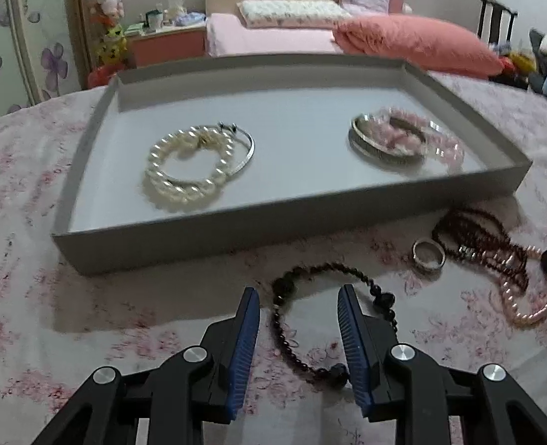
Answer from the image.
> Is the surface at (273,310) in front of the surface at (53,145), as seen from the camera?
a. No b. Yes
b
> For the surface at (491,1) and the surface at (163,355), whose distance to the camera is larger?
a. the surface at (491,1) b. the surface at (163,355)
a
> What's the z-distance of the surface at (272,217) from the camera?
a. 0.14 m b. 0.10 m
a
